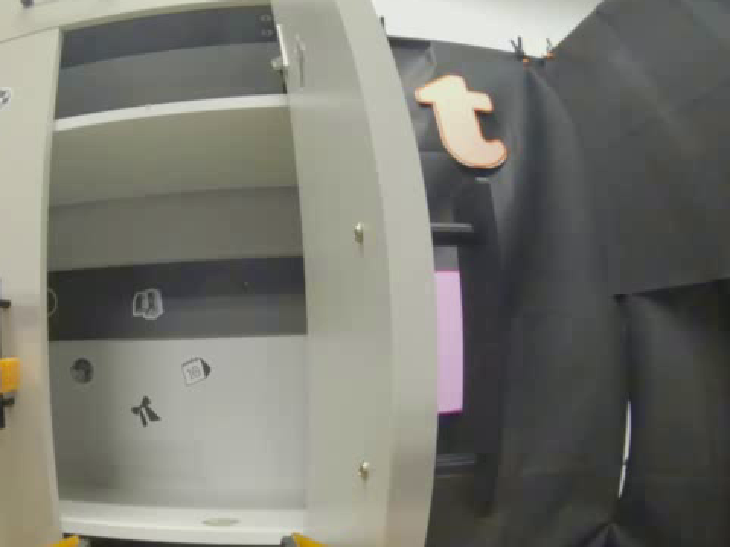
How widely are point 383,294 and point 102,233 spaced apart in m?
0.597

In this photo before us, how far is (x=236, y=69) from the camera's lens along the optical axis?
586 mm

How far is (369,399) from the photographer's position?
0.541ft

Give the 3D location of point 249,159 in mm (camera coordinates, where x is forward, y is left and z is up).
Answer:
(551, 126, 154)

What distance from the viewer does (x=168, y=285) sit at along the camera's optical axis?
619 millimetres

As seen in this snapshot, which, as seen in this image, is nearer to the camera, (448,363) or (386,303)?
(386,303)

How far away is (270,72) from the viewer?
607mm

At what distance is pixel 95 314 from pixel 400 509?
0.608m

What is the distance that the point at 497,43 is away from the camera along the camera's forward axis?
3.850 ft

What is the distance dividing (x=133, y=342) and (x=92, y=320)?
0.072 m

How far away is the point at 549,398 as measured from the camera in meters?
0.984

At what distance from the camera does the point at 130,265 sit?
0.615 m

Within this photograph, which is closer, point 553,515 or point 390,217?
point 390,217

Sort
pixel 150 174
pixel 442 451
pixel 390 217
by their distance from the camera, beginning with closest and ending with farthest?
pixel 390 217 → pixel 150 174 → pixel 442 451

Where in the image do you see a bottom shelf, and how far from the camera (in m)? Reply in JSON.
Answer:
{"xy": [182, 523], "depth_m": 0.377}

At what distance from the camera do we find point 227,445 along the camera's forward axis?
60.0cm

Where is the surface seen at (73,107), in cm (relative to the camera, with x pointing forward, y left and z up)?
(57.7, 38.3, 29.3)

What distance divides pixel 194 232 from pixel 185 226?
16 mm
